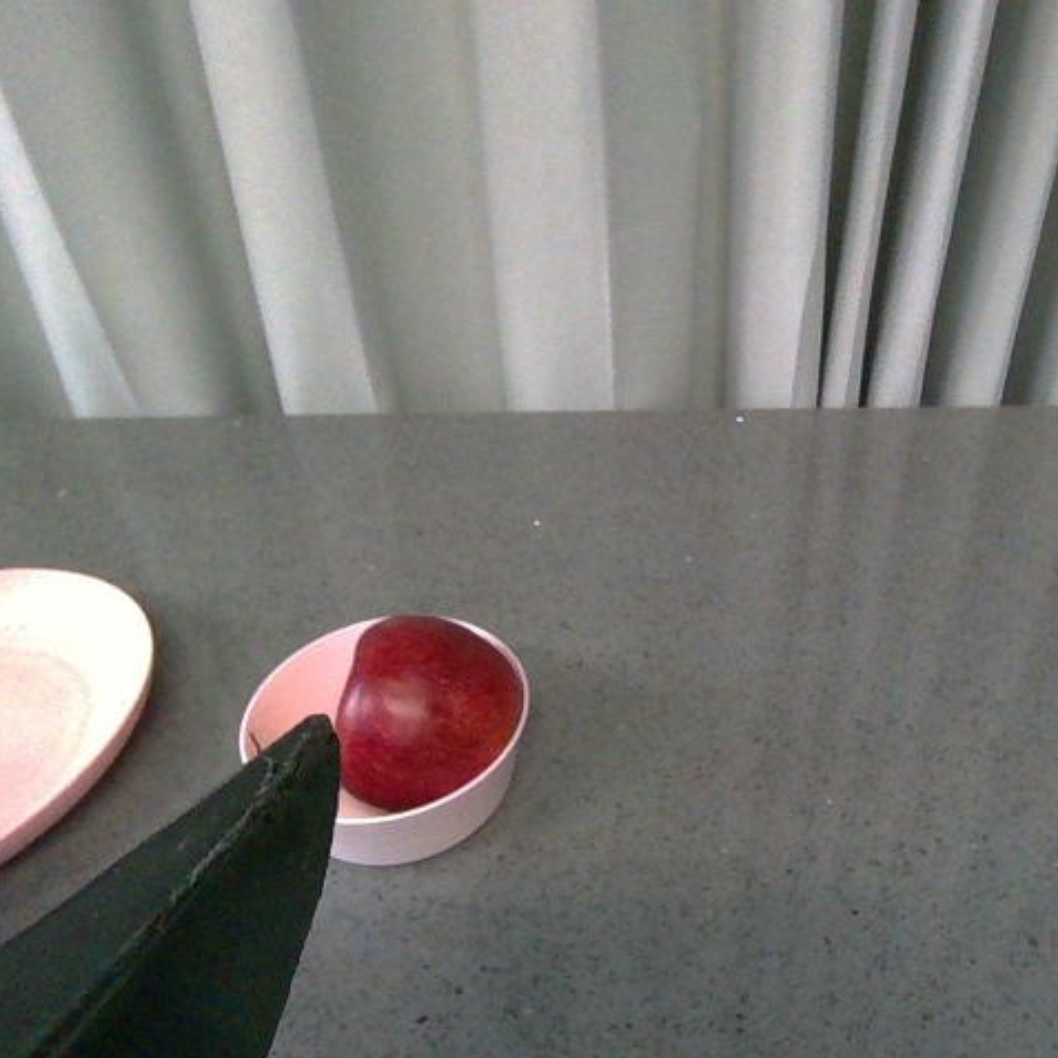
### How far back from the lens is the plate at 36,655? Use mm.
About 471 millimeters from the camera.

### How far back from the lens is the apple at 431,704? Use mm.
About 348 millimeters from the camera.

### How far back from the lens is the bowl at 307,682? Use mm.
About 418 millimeters from the camera.

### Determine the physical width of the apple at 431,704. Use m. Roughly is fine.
roughly 0.07 meters

